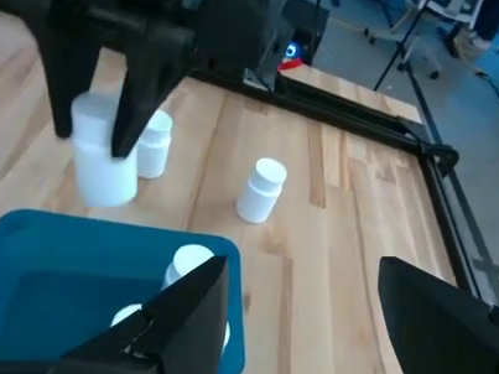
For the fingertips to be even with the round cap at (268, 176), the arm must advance 32 cm.
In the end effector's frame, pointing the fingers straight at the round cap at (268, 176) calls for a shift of 2 cm left and 6 cm down.
